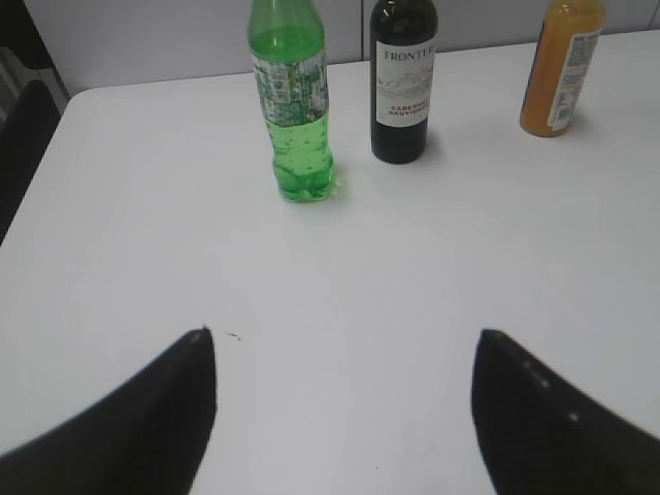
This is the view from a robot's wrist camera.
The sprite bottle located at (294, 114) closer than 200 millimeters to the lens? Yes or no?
no
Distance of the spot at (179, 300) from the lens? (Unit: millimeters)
roughly 433 millimeters
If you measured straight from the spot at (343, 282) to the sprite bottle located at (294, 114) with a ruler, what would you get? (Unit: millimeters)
roughly 149 millimeters
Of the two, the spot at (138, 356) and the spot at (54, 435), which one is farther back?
the spot at (138, 356)
